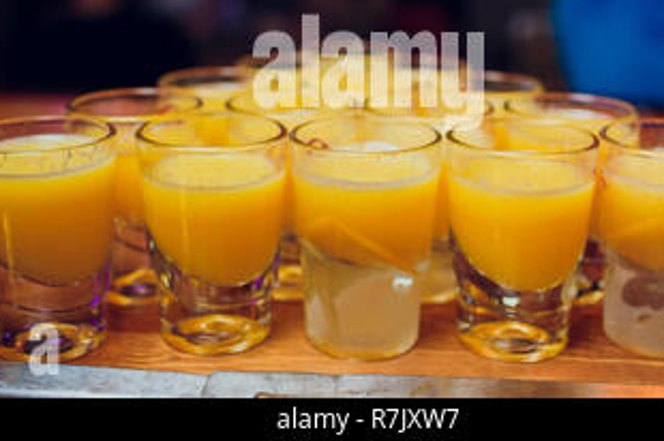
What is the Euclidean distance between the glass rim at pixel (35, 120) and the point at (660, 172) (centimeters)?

roughly 21.1 cm

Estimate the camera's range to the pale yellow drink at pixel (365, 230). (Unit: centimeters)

roughly 38.1 cm

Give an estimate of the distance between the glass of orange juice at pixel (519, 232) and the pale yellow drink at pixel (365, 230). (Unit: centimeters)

roughly 4.8 cm

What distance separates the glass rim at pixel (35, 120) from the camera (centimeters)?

roughly 41.7 cm

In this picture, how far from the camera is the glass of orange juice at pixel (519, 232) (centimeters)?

roughly 38.0 cm

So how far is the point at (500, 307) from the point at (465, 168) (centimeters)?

roughly 4.6 cm

